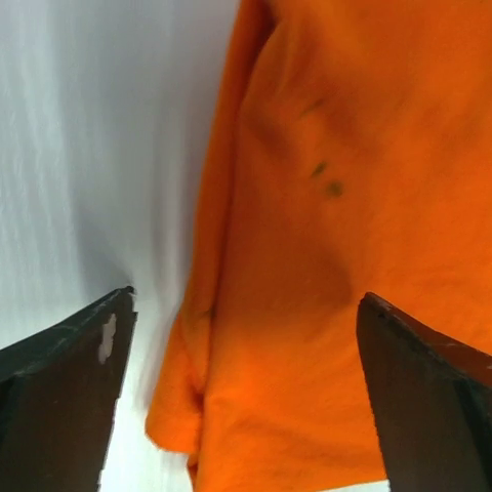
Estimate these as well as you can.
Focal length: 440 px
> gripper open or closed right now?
It's open
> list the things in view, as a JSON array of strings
["orange cloth", "pale surface", "two dark gripper fingers"]
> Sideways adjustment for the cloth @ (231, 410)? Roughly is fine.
Left 4mm
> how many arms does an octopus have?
An octopus has eight arms.
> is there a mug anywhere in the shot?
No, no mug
